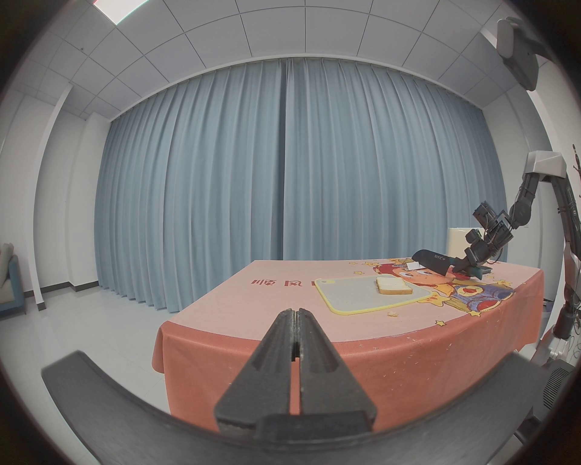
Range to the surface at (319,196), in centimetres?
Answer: 125 cm
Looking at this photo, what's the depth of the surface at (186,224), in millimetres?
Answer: 1320 mm
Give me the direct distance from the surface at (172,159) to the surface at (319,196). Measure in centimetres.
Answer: 156 cm
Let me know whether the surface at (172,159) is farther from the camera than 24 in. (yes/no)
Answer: yes
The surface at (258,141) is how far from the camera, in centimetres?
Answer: 126 cm
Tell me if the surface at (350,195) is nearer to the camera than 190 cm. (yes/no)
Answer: yes
